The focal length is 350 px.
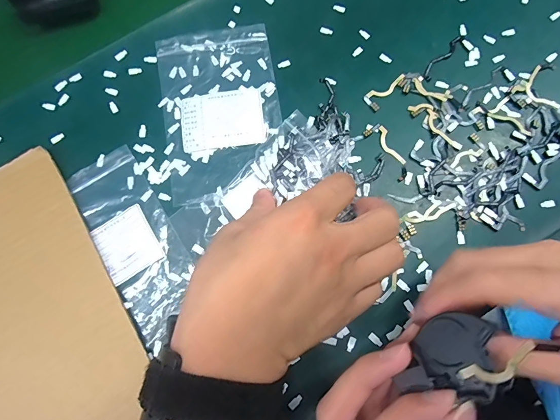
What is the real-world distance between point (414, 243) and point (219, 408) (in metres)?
0.179

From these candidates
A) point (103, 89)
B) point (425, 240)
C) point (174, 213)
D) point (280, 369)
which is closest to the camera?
point (280, 369)

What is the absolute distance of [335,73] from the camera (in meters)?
0.304

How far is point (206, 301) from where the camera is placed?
0.185 meters

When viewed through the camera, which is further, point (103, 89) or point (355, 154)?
point (103, 89)

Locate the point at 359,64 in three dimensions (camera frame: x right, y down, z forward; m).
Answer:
(0.072, -0.131, 0.306)

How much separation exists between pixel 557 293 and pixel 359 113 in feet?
0.645

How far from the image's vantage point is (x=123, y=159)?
12.00 inches

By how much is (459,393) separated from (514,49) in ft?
0.969

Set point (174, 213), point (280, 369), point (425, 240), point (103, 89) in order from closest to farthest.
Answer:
point (280, 369) < point (425, 240) < point (174, 213) < point (103, 89)

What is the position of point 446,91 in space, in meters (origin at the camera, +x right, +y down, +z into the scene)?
(0.145, -0.104, 0.289)

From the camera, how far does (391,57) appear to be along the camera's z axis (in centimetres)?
30.1

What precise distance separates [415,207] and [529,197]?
9.2 cm

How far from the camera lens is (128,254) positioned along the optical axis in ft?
0.942

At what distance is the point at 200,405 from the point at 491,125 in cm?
29.2

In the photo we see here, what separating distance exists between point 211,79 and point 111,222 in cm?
14.8

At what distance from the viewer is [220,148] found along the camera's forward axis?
0.299 metres

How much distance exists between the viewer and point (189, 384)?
0.551 feet

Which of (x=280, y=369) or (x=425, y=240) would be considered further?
(x=425, y=240)

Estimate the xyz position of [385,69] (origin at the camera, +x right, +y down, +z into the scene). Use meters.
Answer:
(0.095, -0.125, 0.301)

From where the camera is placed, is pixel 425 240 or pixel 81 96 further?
pixel 81 96

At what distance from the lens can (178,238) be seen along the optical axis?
0.285 meters

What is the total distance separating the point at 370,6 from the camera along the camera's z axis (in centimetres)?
31.7
